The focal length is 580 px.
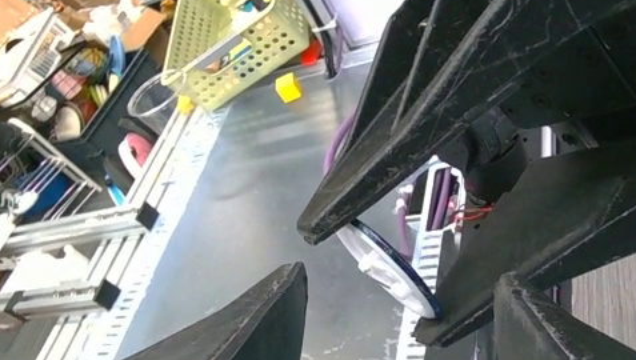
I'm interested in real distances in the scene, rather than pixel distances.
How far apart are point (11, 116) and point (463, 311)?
2891mm

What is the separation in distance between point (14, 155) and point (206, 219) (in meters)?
2.137

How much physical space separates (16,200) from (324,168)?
218.1cm

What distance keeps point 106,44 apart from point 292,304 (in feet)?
10.289

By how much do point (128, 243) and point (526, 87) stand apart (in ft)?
2.241

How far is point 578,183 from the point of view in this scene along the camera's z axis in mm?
161

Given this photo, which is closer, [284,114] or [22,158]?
[284,114]

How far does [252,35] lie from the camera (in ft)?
2.660

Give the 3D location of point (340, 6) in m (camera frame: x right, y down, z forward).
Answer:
(0.034, -0.233, 0.794)

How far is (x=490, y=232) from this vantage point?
178mm

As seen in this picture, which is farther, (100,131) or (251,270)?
(100,131)

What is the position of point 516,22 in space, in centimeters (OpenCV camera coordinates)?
(4.3, -3.4, 12.2)

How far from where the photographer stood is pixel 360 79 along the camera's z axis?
776mm

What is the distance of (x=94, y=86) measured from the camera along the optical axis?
288.8 centimetres

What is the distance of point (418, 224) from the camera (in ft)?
1.823

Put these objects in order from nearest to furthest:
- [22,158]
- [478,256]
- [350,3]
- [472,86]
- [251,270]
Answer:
[472,86] < [478,256] < [251,270] < [350,3] < [22,158]

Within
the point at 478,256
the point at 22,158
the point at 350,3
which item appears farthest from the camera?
the point at 22,158

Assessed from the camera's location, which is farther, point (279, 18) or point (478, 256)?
point (279, 18)

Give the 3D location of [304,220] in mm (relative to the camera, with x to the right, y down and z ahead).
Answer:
(-3, 11, 157)

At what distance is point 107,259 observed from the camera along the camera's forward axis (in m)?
0.781

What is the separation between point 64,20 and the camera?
3048 millimetres

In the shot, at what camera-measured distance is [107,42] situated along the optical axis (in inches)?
120.10

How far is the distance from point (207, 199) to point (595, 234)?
0.658 m
